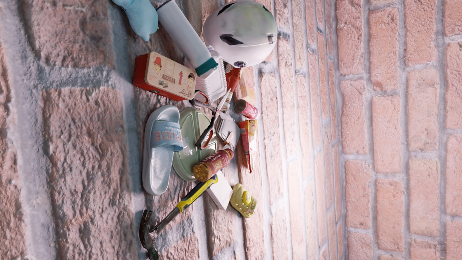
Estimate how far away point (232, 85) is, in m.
1.165
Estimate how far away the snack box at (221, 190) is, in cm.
113.5
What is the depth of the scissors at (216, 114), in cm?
102.3
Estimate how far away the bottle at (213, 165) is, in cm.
104.5
